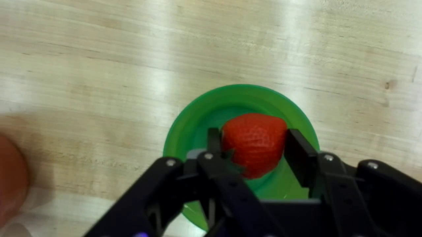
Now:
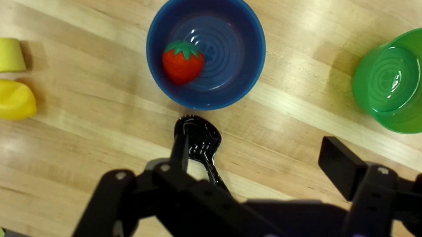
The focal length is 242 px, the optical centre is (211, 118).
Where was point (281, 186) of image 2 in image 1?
out of view
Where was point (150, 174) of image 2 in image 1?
on the gripper
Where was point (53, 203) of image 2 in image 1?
out of view
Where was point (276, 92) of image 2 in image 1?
[91, 201]
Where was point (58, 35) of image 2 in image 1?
out of view
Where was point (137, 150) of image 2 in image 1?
out of view
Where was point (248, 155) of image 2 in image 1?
out of view
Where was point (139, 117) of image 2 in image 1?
out of view
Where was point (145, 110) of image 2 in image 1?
out of view
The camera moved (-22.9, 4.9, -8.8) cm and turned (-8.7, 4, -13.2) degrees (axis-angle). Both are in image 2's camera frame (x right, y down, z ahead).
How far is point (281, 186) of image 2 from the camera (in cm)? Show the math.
Match in image 1: out of view, so can't triangulate
Estimated depth ≈ 35.4 cm
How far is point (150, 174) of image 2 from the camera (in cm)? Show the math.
Match in image 1: it moves with the camera, so can't triangulate
Estimated depth ≈ 11.3 cm
